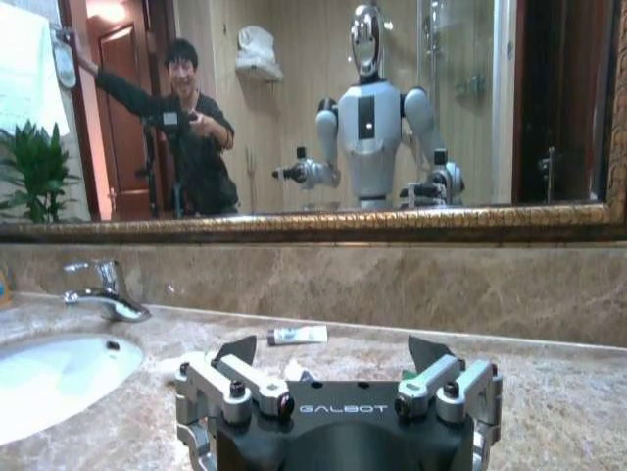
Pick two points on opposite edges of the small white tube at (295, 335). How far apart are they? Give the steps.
Real span ≈ 11.4 cm
Edges: (267, 337), (326, 333)
Span in the image = √((326 - 267)² + (337 - 333)²) = 59 px
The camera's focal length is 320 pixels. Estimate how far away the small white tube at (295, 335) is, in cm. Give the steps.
Depth = focal length × real span / span in the image = 320 × 11.4 / 59 = 61.8 cm
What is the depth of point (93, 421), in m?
0.463
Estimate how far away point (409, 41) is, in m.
2.578
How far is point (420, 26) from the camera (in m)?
2.753
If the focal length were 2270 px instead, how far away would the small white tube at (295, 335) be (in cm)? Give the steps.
Depth = focal length × real span / span in the image = 2270 × 11.4 / 59 = 438.6 cm
